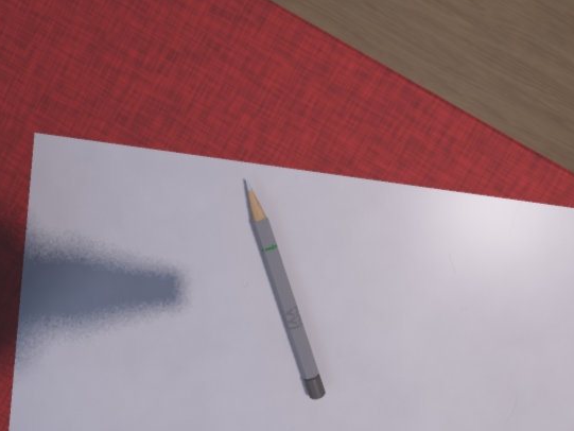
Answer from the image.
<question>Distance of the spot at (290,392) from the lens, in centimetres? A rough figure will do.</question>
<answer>32 cm.</answer>
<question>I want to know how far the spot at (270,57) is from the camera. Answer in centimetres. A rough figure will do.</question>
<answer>31 cm.</answer>
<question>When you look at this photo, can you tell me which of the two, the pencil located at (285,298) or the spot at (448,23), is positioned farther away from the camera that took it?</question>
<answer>The spot at (448,23).</answer>
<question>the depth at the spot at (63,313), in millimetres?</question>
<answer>329 mm.</answer>
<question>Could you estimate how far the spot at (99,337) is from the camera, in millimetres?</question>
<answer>328 mm.</answer>
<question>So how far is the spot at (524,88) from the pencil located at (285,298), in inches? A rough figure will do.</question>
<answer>29 in.</answer>
